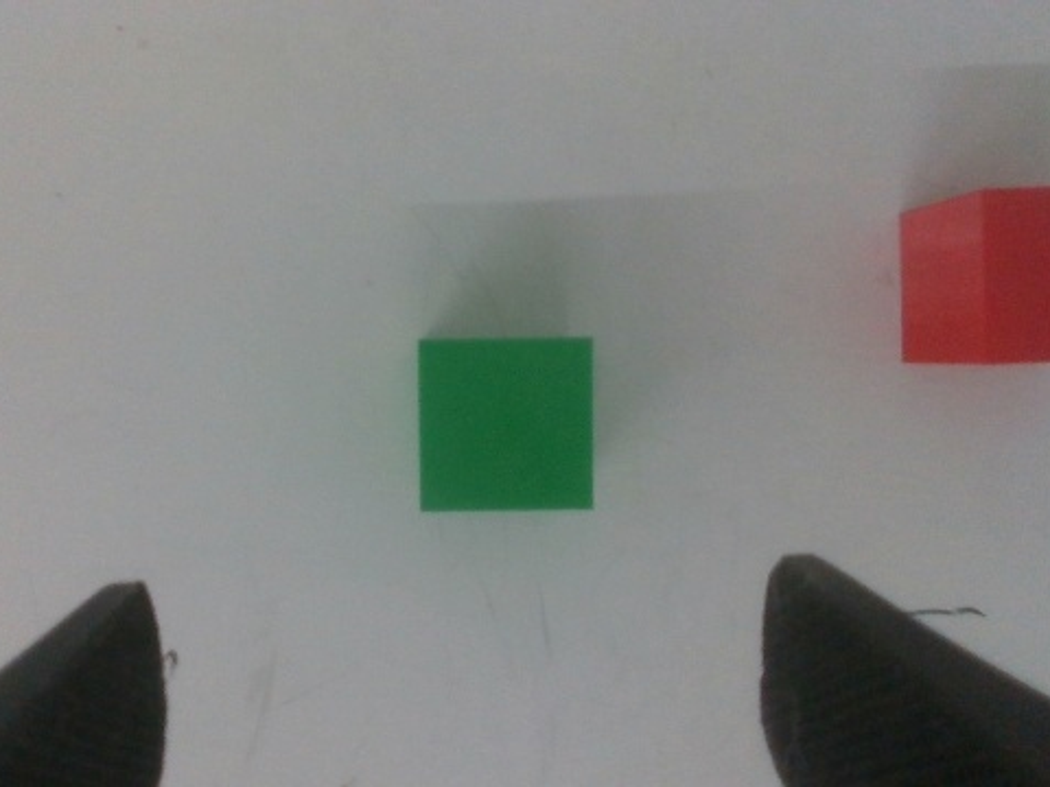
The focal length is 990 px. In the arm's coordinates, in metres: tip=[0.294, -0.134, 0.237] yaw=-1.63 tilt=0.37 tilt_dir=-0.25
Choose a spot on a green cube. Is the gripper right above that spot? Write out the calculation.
Green cube: at (504, 423)
Going straight down, the gripper lands at: (419, 508)
Offset right in the image ≈ 0.024 m
Offset up in the image ≈ 0.022 m
Image right, in the arm's axes = (cos(yaw), sin(yaw)) = (cos(-1.63), sin(-1.63)) = (-0.059, -0.998)
Image up, in the arm's axes = (-sin(yaw), cos(yaw)) = (0.998, -0.059)
Move = offset right × image right + offset up × image up = 0.024 × (-0.059, -0.998) + 0.022 × (0.998, -0.059) = (0.021, -0.025) m
Target = tip + move = (0.294, -0.134) + (0.021, -0.025) = (0.315, -0.159) m
Length of the move = √(0.021² + (-0.025)²) = 0.033 m
Lined up (within 0.02 m)? 0.033 ≥ 0.02, so no
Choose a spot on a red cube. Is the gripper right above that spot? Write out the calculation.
Red cube: at (1020, 272)
Going straight down, the gripper lands at: (419, 508)
Offset right in the image ≈ 0.158 m
Offset up in the image ≈ 0.058 m
Image right, in the arm's axes = (cos(yaw), sin(yaw)) = (cos(-1.63), sin(-1.63)) = (-0.059, -0.998)
Image up, in the arm's axes = (-sin(yaw), cos(yaw)) = (0.998, -0.059)
Move = offset right × image right + offset up × image up = 0.158 × (-0.059, -0.998) + 0.058 × (0.998, -0.059) = (0.049, -0.161) m
Target = tip + move = (0.294, -0.134) + (0.049, -0.161) = (0.343, -0.295) m
Length of the move = √(0.049² + (-0.161)²) = 0.168 m
Lined up (within 0.02 m)? 0.168 ≥ 0.02, so no
